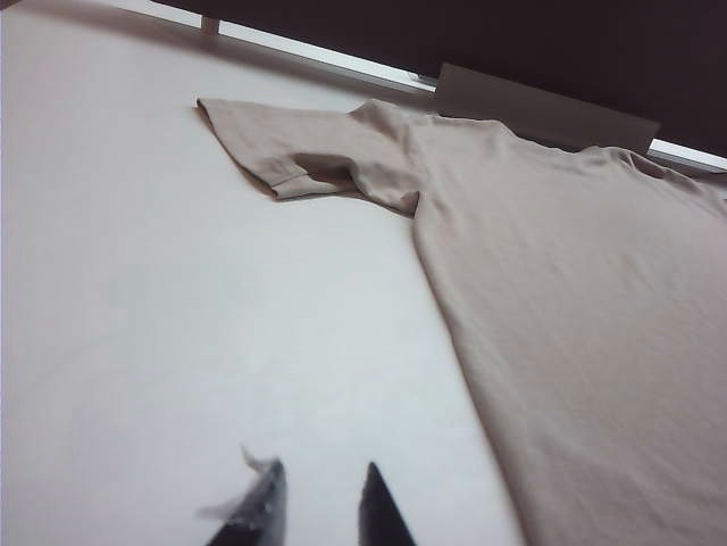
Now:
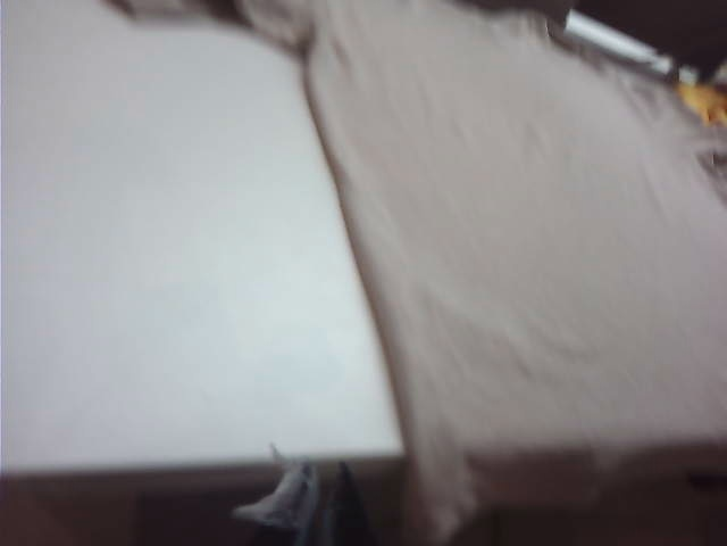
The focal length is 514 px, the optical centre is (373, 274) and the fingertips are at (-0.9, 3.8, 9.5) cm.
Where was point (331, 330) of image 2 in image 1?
[458, 475]
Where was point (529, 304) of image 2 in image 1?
[653, 445]
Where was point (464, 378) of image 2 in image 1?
[594, 527]
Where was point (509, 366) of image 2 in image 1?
[640, 514]
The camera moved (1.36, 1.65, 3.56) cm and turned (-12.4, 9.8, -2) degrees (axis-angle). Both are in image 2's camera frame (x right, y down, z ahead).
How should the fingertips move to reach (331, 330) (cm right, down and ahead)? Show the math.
Match in image 1: (458, 475)
Lens distortion: small
Corrected for the turn = (458, 475) rotated by (12.4, -9.8, 2) degrees = (362, 354)
Parallax in x = 362 - 331 = 31 px
Pixels from centre = 362 - 373 = -11 px
Depth = (focal length × move right - pixels from centre × move ahead) / parallax = (514 × 1.36 - (-11) × 3.56) / 31 = (699.04 - (-39.16)) / 31 = 738.2 / 31 = 23.8 cm
Right of the camera = (x - centre x) × depth / focal length = (331 - 373) × 23.8 / 514 = -1.9 cm
Down from the camera = (y - centre y) × depth / focal length = (330 - 274) × 23.8 / 514 = 2.6 cm
Offset = (right, down, depth) - fingertips = (-1.9, 2.6, 23.8) - (-0.9, 3.8, 9.5) = (-1.0, -1.2, 14.3) cm
Would closing now pinch that exact spot? no
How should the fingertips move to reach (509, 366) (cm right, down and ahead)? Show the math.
Match in image 1: (640, 514)
Lens distortion: small, but the parallax is too slight for a reliable depth
Estimated depth ≈ 26.6 cm
Right of the camera = (x - centre x) × depth / focal length = (509 - 373) × 26.6 / 514 = 7.0 cm
Down from the camera = (y - centre y) × depth / focal length = (366 - 274) × 26.6 / 514 = 4.8 cm
Offset = (right, down, depth) - fingertips = (7.0, 4.8, 26.6) - (-0.9, 3.8, 9.5) = (7.9, 1.0, 17.1) cm
Would closing now pinch that exact spot? no
